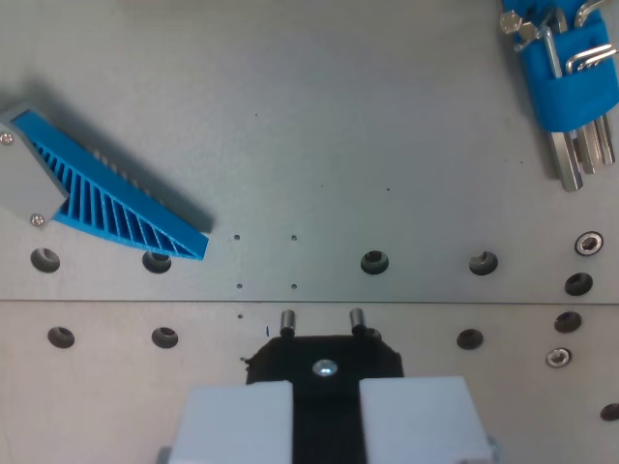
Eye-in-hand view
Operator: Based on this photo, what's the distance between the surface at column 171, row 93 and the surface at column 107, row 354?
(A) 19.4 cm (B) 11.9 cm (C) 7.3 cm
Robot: (A)
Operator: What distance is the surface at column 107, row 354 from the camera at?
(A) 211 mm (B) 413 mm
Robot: (B)
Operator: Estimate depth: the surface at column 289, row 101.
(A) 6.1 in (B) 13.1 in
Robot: (B)
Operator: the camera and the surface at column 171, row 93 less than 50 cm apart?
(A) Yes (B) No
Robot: (A)
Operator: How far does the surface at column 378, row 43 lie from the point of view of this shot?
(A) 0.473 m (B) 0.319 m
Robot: (B)
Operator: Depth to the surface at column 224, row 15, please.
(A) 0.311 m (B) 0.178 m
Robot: (A)
